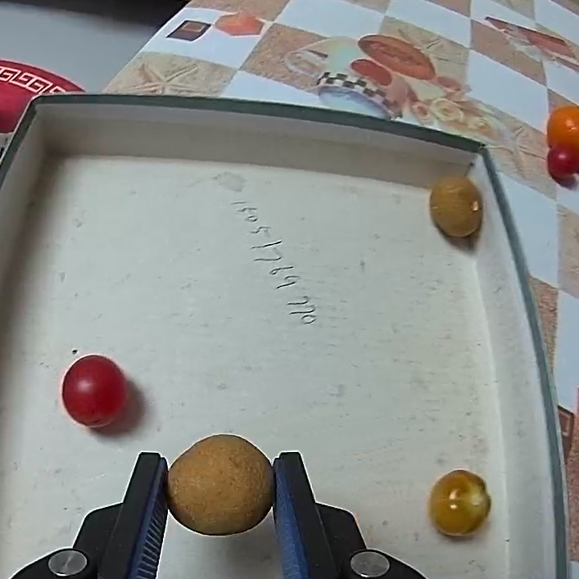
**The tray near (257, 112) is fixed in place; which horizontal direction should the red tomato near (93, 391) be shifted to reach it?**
right

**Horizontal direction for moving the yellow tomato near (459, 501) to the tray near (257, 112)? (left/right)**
left

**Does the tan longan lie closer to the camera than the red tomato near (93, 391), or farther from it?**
closer

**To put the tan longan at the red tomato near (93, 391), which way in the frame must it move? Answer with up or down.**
up

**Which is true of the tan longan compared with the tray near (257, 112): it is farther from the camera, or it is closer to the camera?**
closer

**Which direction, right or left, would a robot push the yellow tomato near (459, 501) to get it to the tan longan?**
left

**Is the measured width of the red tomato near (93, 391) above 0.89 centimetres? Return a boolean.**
true

